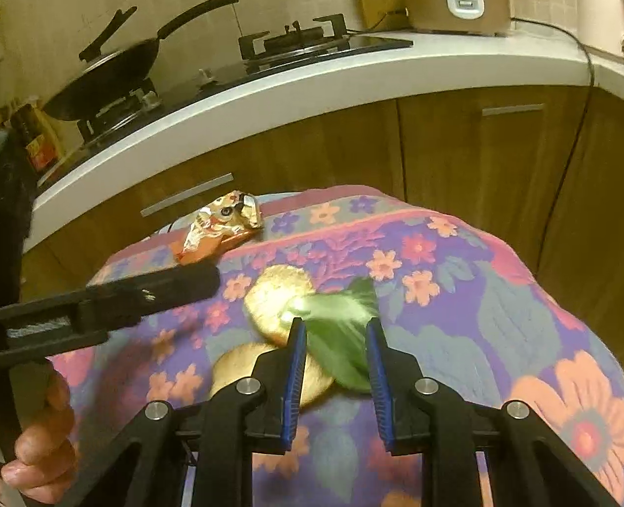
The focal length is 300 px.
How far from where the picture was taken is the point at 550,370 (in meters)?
0.128

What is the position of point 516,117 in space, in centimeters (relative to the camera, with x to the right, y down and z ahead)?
(32.4, -22.3, 37.2)

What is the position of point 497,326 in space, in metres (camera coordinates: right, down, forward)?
(0.115, 0.046, 0.160)

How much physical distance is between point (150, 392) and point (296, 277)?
0.152 metres

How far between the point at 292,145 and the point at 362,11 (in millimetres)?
629

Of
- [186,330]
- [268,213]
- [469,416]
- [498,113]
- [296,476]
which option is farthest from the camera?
[498,113]

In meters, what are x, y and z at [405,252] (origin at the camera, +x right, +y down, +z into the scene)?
(0.072, -0.001, 0.226)

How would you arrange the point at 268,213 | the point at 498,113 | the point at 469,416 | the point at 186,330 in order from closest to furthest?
1. the point at 469,416
2. the point at 186,330
3. the point at 268,213
4. the point at 498,113

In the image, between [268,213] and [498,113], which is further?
[498,113]

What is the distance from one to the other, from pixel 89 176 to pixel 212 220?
211mm

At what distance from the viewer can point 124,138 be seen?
1.200 feet

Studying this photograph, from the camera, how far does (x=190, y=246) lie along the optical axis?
0.295 metres

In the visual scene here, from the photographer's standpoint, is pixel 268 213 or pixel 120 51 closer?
pixel 268 213

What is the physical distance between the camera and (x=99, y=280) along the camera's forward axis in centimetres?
33.6

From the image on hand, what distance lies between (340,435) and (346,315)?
0.231 ft

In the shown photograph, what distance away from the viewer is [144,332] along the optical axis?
9.69 inches

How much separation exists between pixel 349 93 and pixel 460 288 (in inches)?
10.19

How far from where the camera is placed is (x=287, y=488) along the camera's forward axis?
132 millimetres

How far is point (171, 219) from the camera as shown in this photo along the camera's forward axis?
1.294ft

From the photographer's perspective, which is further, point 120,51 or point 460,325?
point 120,51

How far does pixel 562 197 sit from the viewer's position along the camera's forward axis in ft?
1.610

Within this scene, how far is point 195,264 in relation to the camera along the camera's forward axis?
0.139m

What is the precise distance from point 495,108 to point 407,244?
1.043 ft
